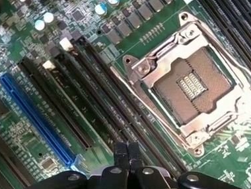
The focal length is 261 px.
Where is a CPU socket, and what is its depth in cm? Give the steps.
Location: (193, 89)
Edges: (159, 45), (227, 125)
Size in pixels = sqrt((227 - 159)^2 + (125 - 45)^2) = 105 px
Real size ≈ 8.3 cm
Distance = focal length * real size / size in pixels = 261 * 8.3 / 105 = 20.6 cm
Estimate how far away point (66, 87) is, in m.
0.202
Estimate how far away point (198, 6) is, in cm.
20.5
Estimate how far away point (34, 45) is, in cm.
21.4
